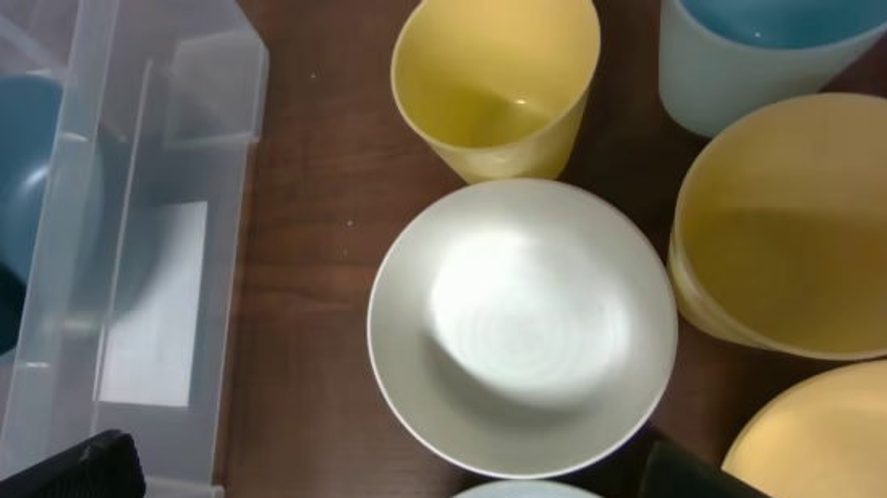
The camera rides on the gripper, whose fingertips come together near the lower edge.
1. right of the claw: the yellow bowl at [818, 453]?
Yes
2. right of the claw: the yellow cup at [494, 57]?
Yes
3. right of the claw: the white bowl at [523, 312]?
Yes
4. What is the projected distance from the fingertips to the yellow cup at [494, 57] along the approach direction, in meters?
Roughly 0.189 meters
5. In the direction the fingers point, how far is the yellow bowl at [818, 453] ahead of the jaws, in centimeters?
Roughly 8.6 centimeters
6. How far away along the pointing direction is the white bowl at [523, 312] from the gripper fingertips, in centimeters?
Roughly 15.0 centimeters
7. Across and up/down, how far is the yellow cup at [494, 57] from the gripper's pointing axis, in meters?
Right: 0.049 meters, up: 0.068 meters
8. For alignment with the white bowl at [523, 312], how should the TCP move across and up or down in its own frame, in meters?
Right: 0.065 meters, down: 0.042 meters
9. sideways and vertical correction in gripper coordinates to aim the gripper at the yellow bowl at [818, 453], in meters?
Right: 0.168 meters, down: 0.070 meters
